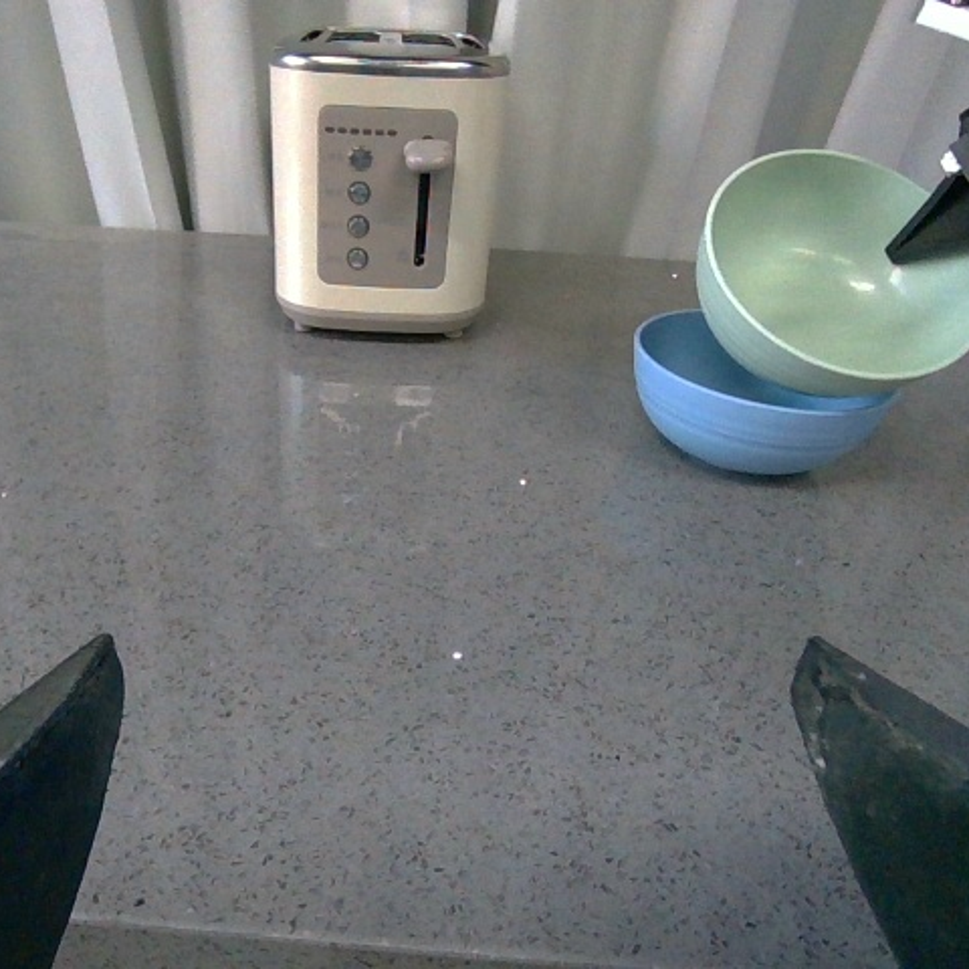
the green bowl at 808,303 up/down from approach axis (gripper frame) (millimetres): 61 down
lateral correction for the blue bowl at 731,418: right
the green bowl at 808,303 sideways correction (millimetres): 235 to the right
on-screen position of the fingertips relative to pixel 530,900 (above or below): above
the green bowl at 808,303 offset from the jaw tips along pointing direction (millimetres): 366
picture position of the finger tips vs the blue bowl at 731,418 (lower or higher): lower
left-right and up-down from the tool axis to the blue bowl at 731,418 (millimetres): 164 to the right, 92 down
